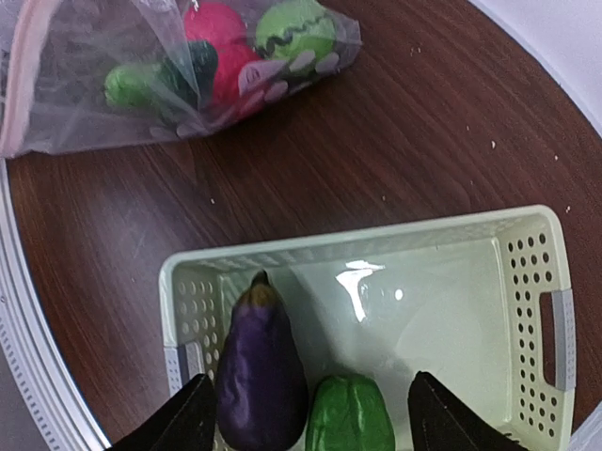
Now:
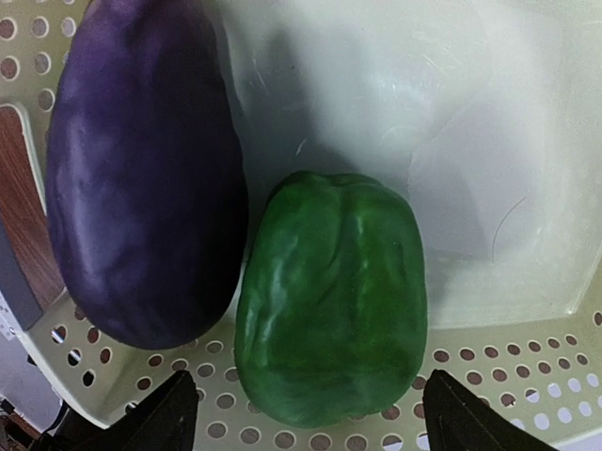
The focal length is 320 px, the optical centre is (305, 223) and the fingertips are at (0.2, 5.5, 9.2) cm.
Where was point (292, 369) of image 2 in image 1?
out of view
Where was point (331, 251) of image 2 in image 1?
[345, 404]
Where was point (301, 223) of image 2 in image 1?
[332, 394]
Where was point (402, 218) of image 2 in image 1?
[373, 388]
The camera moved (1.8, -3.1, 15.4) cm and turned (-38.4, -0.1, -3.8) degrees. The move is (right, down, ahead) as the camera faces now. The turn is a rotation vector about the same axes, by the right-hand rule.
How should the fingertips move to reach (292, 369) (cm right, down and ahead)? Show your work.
Same point in image 1: out of view, so can't triangulate
Estimated depth ≈ 8.8 cm
Right of the camera ≈ -0.4 cm
Down from the camera ≈ 4.3 cm
From the fingertips = (right, down, depth) - fingertips = (-0.4, 4.3, 8.8) - (0.2, 5.5, 9.2) = (-0.6, -1.2, -0.4) cm
Between the fingers? maybe
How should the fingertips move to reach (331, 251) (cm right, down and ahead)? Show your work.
Same point in image 1: (345, 404)
Lens distortion: too large to triangulate
Estimated depth ≈ 8.3 cm
Right of the camera = (x - centre x) · depth / focal length = (331 - 305) · 8.3 / 320 = 0.7 cm
Down from the camera = (y - centre y) · depth / focal length = (251 - 223) · 8.3 / 320 = 0.7 cm
From the fingertips = (right, down, depth) - fingertips = (0.7, 0.7, 8.3) - (0.2, 5.5, 9.2) = (0.5, -4.8, -0.9) cm
Between the fingers? no
